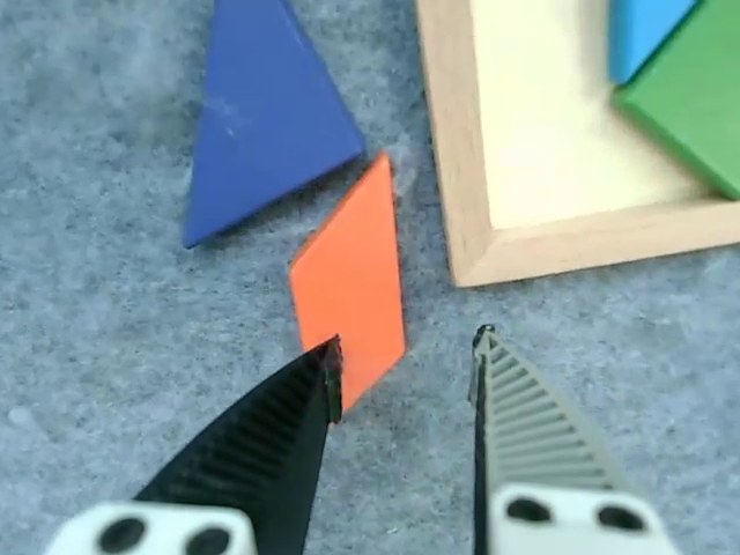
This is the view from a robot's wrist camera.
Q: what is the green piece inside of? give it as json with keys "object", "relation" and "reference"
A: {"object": "green piece", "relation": "in", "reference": "wooden tray"}
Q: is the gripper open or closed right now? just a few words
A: it's open
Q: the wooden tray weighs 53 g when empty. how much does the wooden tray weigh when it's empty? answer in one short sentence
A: the empty wooden tray weighs 53 g.
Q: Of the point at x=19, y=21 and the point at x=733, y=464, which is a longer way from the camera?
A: The point at x=733, y=464.
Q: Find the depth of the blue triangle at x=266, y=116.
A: 0.106 m.
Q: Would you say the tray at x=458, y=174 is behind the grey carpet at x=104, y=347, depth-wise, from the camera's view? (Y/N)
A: N.
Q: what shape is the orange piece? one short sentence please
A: the orange piece is a parallelogram.
